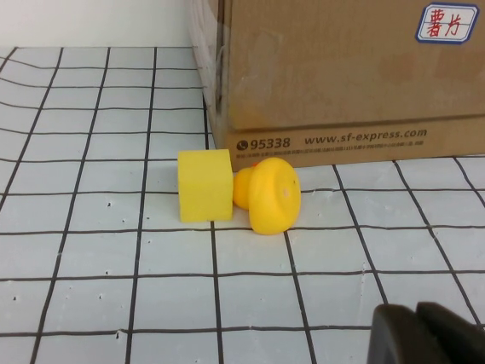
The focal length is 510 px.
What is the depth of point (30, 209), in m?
0.354
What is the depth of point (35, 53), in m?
0.537
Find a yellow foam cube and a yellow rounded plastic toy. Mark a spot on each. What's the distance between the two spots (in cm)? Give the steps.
Yellow foam cube: pixel (205, 174), depth ≈ 33.0 cm
Yellow rounded plastic toy: pixel (266, 187), depth ≈ 31.9 cm
Gap across the image ≈ 3.9 cm
Depth gap = 33.0 − 31.9 = 1.1 cm
Total distance = √(gap across the image² + depth gap²) = √(3.9² + 1.1²) = 4.1 cm
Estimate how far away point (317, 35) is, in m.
0.317
